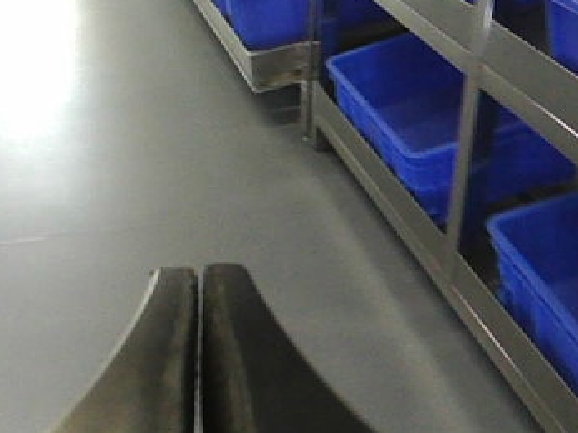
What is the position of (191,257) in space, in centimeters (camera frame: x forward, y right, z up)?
(165.2, -19.3, -8.4)

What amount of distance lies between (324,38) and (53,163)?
708mm

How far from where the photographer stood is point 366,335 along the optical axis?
4.887 ft

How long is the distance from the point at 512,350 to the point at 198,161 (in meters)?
0.918

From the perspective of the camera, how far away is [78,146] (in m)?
1.999

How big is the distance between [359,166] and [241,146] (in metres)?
0.388

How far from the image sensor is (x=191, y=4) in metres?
2.806

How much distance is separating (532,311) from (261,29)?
1.006 m

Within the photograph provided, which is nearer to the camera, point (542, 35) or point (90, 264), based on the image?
point (542, 35)

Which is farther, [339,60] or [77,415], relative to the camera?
[339,60]

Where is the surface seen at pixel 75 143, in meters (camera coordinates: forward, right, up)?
(2.015, -0.533, 0.180)

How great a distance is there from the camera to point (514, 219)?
1261mm

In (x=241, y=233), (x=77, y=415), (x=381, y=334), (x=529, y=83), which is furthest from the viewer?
(x=241, y=233)

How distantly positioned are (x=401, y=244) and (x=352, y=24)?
1.799ft

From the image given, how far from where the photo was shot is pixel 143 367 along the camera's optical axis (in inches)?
3.49

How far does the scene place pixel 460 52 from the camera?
4.103 feet

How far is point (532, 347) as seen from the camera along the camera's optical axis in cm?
122.5

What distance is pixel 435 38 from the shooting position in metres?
1.317

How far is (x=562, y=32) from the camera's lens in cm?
100.4

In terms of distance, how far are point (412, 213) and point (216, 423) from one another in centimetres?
145.0

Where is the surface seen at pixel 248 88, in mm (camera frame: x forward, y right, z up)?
(2271, -110, 355)

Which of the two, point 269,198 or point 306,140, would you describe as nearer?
point 269,198

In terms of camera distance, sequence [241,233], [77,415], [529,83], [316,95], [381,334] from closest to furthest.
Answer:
[77,415] < [529,83] < [381,334] < [241,233] < [316,95]
